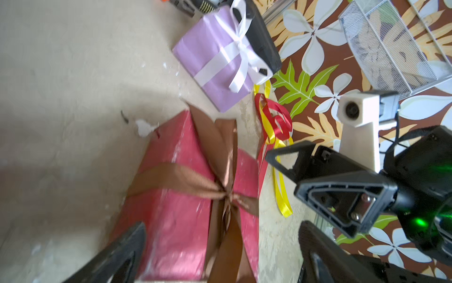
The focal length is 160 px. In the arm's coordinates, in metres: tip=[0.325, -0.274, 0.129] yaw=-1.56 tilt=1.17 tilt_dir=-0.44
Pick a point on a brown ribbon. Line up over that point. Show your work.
Brown ribbon: pixel (223, 150)
Where the gripper would land: (187, 230)
Offset right in the image ≈ 0.026 m
Offset up in the image ≈ 0.067 m
Image right, in the arm's axes = (cos(yaw), sin(yaw)) = (cos(-1.56), sin(-1.56)) = (0.011, -1.000)
Image up, in the arm's axes = (-sin(yaw), cos(yaw)) = (1.000, 0.011)
Move = offset right × image right + offset up × image up = 0.026 × (0.011, -1.000) + 0.067 × (1.000, 0.011) = (0.067, -0.025) m
New position = tip + move = (0.325, -0.274) + (0.067, -0.025) = (0.392, -0.299) m
Length of the move = √(0.067² + (-0.025)²) = 0.072 m
Lined up to begin with (within 0.02 m)? 0.072 ≥ 0.02, so no
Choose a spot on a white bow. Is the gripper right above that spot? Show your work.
White bow: pixel (252, 64)
Where the gripper would land: (187, 230)
Offset right in the image ≈ 0.089 m
Offset up in the image ≈ 0.246 m
Image right, in the arm's axes = (cos(yaw), sin(yaw)) = (cos(-1.56), sin(-1.56)) = (0.011, -1.000)
Image up, in the arm's axes = (-sin(yaw), cos(yaw)) = (1.000, 0.011)
Move = offset right × image right + offset up × image up = 0.089 × (0.011, -1.000) + 0.246 × (1.000, 0.011) = (0.247, -0.086) m
New position = tip + move = (0.325, -0.274) + (0.247, -0.086) = (0.572, -0.360) m
Length of the move = √(0.247² + (-0.086)²) = 0.262 m
Lined up (within 0.02 m)? 0.262 ≥ 0.02, so no
